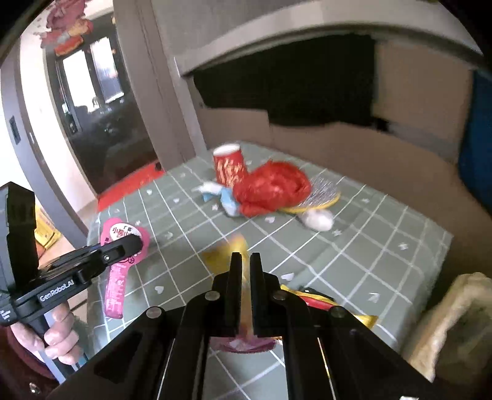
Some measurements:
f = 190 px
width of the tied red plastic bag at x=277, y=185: 6.2 cm
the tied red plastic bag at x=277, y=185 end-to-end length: 10.2 cm
